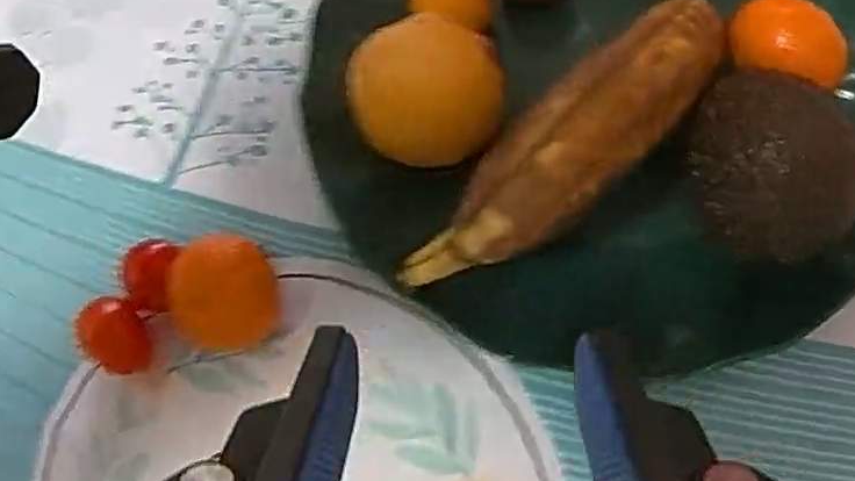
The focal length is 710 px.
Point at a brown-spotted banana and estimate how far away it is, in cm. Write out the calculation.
Pixel: (591, 129)
Edges: (526, 113), (603, 193)
Size in pixels = √((603 − 526)² + (193 − 113)²) = 111 px
True size ≈ 3.1 cm
Distance from the camera = focal length × true size ÷ size in pixels = 710 × 3.1 ÷ 111 = 19.8 cm
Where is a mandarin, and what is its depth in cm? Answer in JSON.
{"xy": [222, 294], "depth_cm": 22.2}
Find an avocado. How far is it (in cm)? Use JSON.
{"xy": [777, 170], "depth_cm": 19.4}
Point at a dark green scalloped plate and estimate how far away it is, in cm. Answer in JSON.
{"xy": [696, 315], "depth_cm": 21.7}
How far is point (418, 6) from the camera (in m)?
0.273
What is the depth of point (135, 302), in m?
0.236
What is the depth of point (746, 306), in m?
0.213
